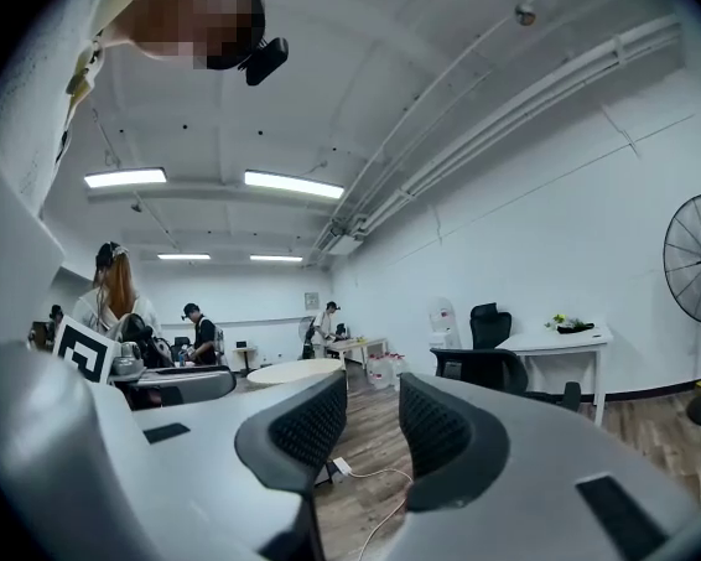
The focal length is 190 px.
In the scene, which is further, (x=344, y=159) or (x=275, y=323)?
(x=275, y=323)

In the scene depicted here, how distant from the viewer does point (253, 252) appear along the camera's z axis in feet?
16.612

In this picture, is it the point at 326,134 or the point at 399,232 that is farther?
the point at 399,232

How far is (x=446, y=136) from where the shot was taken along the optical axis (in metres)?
2.253

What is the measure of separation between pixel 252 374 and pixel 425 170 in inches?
127.73

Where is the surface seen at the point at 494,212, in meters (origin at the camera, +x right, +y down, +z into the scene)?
(1.778, -0.856, 1.854)

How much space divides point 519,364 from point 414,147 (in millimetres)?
2882

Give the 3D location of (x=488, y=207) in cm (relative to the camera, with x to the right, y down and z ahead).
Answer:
(174.7, -94.3, 192.4)

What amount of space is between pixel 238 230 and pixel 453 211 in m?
4.781

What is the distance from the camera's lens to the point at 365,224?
3443 mm

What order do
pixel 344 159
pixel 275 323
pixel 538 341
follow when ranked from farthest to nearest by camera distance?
pixel 275 323 → pixel 344 159 → pixel 538 341

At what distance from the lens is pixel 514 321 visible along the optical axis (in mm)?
1633

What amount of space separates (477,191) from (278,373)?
3384 millimetres

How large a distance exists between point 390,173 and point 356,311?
137.57 inches

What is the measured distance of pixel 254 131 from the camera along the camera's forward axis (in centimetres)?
217.7

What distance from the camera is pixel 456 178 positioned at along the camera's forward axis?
234.8 centimetres

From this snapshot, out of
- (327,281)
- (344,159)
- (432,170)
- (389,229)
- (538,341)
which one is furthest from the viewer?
(327,281)

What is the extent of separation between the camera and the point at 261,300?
556.5 cm

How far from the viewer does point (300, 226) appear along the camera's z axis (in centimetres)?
458.4

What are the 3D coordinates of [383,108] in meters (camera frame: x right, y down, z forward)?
(0.411, -2.465, 2.074)

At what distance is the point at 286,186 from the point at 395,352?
11.229 feet

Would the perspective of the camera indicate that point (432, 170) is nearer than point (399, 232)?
Yes

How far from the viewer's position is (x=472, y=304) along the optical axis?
215.0 cm
